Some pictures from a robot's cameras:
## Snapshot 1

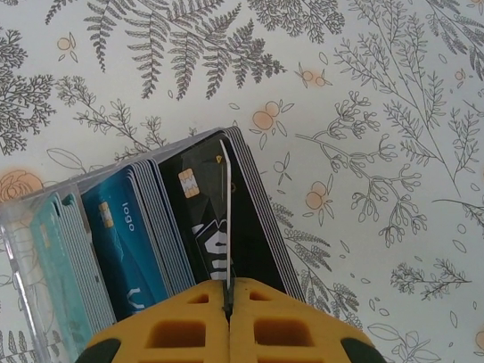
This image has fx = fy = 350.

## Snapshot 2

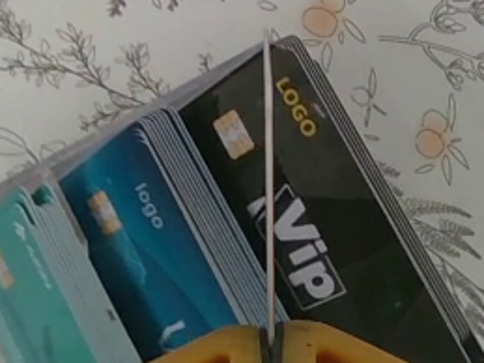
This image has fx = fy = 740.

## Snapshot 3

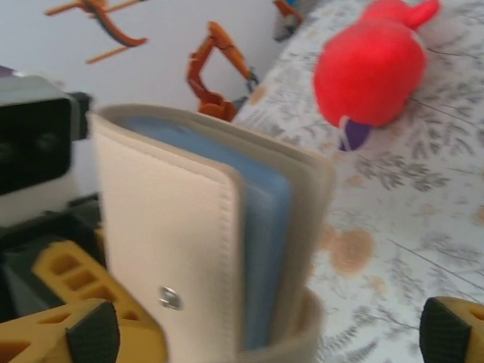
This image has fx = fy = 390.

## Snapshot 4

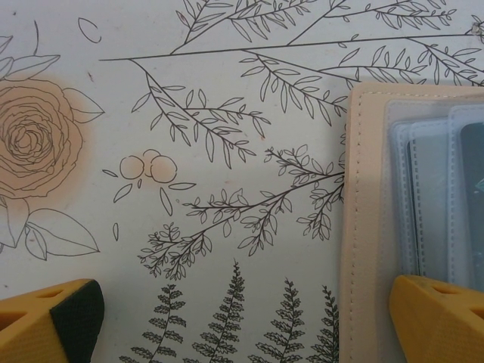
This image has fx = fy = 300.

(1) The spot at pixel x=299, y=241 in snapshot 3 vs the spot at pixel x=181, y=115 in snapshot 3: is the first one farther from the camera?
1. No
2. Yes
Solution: 1
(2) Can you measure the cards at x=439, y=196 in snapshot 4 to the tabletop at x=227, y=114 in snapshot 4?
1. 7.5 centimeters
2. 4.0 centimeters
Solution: 1
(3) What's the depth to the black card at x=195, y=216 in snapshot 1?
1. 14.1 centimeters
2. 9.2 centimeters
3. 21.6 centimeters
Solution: 1
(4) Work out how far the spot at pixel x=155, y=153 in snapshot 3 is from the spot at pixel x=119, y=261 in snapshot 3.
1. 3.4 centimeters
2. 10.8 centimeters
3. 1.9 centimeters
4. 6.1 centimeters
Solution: 4
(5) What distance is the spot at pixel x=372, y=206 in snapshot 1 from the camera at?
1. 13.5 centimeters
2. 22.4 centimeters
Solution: 2
